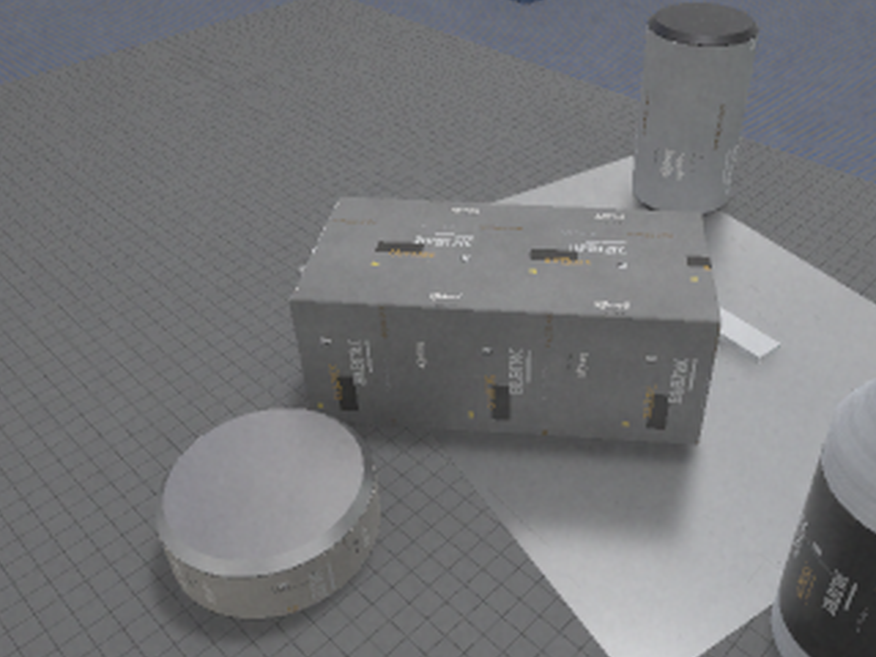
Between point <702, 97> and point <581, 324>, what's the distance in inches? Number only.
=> 8
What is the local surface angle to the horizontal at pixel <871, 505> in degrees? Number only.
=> 89
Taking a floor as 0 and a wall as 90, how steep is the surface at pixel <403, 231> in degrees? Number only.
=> 0
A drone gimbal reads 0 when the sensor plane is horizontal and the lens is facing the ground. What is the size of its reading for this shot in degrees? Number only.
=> 51
